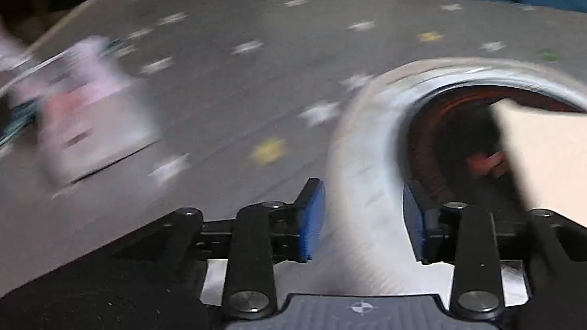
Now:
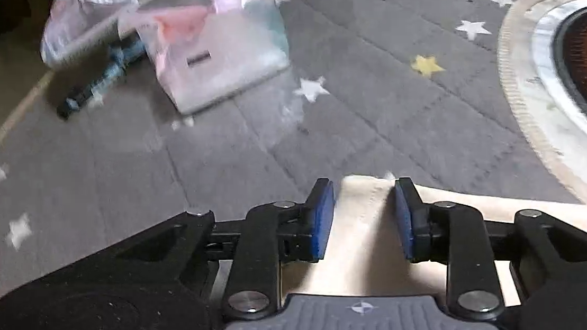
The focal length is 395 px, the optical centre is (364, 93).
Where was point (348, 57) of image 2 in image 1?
[204, 138]
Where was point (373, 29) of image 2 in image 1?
[232, 108]
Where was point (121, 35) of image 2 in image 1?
[19, 100]
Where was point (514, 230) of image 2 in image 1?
on the gripper
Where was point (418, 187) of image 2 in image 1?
hidden
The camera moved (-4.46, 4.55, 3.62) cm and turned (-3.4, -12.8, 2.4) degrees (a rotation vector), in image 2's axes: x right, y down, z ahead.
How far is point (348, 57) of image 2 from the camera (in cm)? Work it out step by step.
Match in image 1: (204, 138)
Lens distortion: too large to triangulate
Depth ≈ 27.4 cm
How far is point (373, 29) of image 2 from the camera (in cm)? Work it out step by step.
Match in image 1: (232, 108)
Lens distortion: small
With the camera's turn undone = (232, 108) rotated by (3.4, 12.8, -2.4) degrees = (325, 88)
Parallax in y = 88 - 29 = 59 px
Pixels from centre = 88 - 93 = -5 px
Depth = (focal length × move down - pixels from centre × move ahead) / parallax = (395 × 4.55 - (-5) × 3.62) / 59 = (1797.25 - (-18.1)) / 59 = 1815.35 / 59 = 30.8 cm
